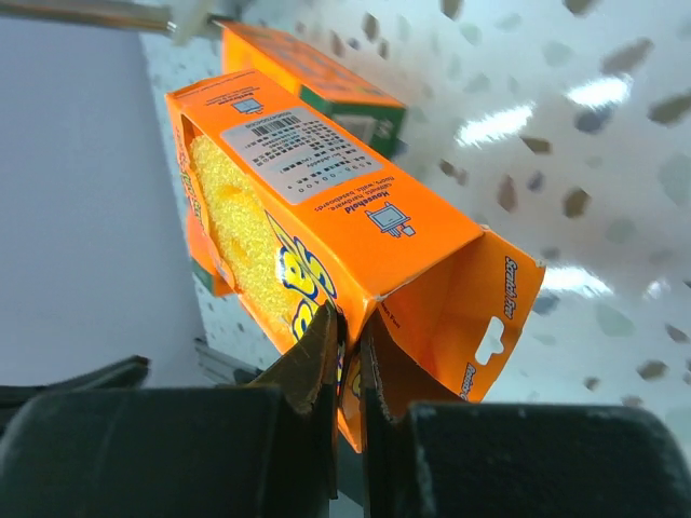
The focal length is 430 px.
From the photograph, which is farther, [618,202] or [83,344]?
[83,344]

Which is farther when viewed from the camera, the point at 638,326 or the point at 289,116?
the point at 638,326

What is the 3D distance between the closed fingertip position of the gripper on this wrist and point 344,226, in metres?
0.040

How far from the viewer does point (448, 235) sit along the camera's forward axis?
122mm

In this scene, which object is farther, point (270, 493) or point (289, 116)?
point (289, 116)

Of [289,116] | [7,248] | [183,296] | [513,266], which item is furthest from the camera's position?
[183,296]

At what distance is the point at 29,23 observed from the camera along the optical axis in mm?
644

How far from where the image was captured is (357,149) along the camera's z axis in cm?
14.8

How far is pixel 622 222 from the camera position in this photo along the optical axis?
20.3 cm

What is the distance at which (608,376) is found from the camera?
224 mm

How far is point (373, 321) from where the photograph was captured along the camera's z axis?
123mm

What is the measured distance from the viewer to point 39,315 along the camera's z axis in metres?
0.651

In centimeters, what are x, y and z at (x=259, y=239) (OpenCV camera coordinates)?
(-3.6, -1.0, 16.4)

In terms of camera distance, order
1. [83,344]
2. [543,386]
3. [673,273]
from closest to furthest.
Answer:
[673,273] < [543,386] < [83,344]

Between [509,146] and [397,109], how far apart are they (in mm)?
83

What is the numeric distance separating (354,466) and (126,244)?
1.784 feet

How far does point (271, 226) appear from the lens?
0.147 metres

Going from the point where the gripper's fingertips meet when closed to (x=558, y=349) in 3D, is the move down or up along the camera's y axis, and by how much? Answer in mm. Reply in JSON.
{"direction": "down", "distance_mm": 30}

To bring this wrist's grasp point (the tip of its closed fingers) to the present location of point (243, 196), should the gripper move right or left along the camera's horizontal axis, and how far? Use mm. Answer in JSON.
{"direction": "left", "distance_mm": 40}

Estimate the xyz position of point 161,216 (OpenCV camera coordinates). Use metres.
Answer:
(-0.347, -0.089, 0.760)

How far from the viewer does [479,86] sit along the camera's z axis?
0.805 feet

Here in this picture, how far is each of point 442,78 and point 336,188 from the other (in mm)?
170

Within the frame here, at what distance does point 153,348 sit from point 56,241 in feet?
0.772

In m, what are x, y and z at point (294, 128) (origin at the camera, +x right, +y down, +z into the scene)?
(-0.022, -0.050, 0.154)

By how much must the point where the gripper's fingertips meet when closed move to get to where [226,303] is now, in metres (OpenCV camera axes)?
(-0.194, 0.040, 0.498)

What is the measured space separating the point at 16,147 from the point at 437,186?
67.5 cm

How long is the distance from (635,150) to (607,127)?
1.7 centimetres
